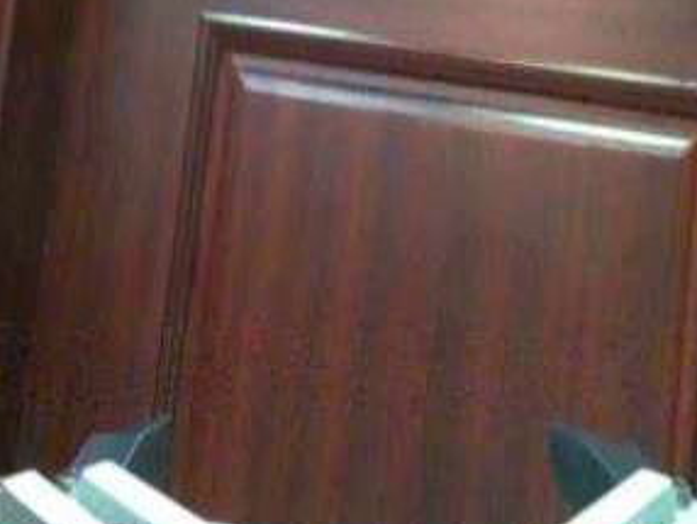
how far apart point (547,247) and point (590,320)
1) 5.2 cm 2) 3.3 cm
1
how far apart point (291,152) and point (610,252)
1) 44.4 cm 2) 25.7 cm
2
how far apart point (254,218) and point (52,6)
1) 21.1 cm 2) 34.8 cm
1
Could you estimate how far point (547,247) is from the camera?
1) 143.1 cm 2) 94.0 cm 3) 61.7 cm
3
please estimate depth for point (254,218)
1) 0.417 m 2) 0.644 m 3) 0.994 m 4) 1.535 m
2
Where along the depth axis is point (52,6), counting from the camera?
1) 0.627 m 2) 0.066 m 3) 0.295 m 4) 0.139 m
1
